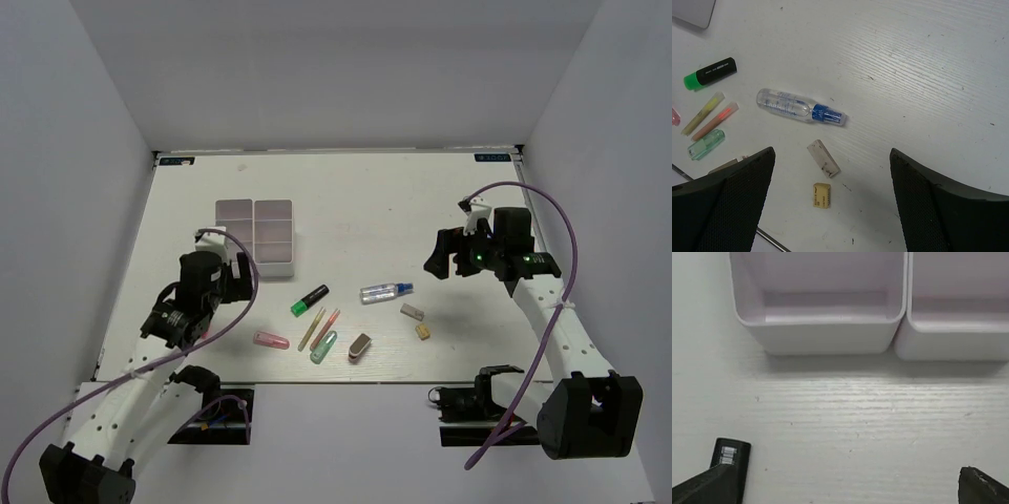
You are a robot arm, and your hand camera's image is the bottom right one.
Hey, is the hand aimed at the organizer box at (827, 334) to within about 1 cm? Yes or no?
No

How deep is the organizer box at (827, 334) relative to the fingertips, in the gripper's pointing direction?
About 115 mm

